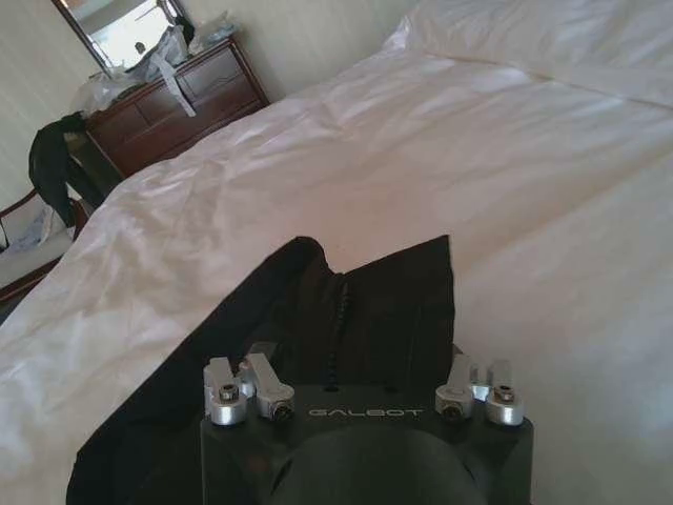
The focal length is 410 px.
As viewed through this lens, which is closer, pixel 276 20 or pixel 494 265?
pixel 494 265

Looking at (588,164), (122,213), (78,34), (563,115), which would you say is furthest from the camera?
(78,34)

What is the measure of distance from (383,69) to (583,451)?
41.72 inches

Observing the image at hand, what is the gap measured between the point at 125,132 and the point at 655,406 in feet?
10.172

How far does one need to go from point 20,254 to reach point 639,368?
350.7 centimetres

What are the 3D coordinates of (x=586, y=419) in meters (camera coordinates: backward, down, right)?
(-0.206, 0.083, 0.129)

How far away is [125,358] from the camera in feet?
1.565

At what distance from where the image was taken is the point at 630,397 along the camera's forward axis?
0.668 feet

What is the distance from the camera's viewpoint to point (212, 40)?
255.5 cm

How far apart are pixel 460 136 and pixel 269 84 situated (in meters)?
2.977

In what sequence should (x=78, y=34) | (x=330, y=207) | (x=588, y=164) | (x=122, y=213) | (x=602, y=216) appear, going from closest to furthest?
1. (x=602, y=216)
2. (x=588, y=164)
3. (x=330, y=207)
4. (x=122, y=213)
5. (x=78, y=34)

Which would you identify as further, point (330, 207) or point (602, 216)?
point (330, 207)

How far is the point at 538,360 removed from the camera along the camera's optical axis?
9.47 inches

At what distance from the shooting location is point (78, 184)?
97.72 inches

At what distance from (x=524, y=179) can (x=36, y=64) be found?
3.588 m

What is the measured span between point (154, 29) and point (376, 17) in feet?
5.283

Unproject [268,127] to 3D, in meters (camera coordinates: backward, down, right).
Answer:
(-1.167, -0.363, -0.179)

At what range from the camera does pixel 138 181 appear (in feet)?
4.402

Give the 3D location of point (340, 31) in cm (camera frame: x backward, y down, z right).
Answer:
(-307.9, -169.3, 6.4)

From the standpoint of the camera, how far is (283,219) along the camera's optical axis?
570mm

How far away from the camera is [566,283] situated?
270mm

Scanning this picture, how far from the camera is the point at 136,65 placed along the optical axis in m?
2.622
